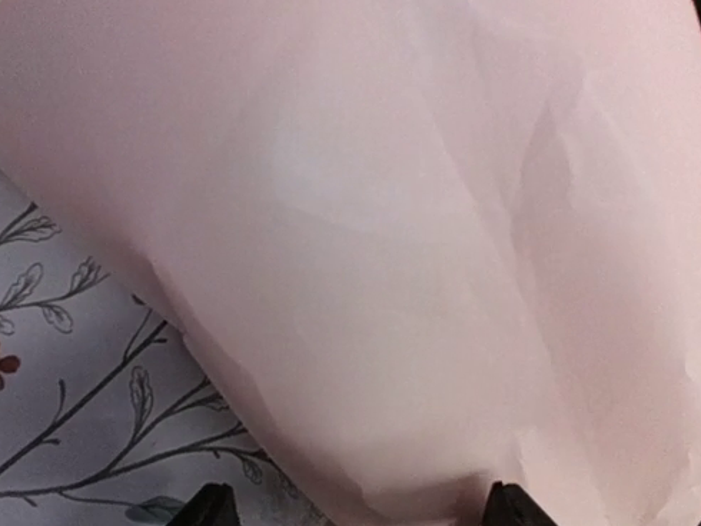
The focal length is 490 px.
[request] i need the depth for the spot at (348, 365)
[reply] That's 3.5 inches.
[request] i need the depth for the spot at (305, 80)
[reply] That's 3.2 inches.
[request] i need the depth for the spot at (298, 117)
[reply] That's 3.2 inches.
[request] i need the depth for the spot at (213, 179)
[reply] That's 3.2 inches.
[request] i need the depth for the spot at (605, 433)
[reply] That's 4.3 inches.
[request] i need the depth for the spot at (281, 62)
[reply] That's 3.1 inches.
